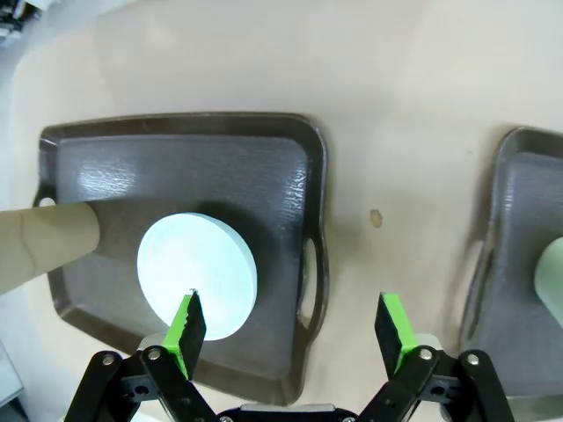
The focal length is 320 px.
the spot at (161, 249) camera distance ... 0.267 meters.
sensor-to-spot at (491, 65) distance ... 0.211 meters.
the spot at (127, 32) observed depth ... 0.305 meters.
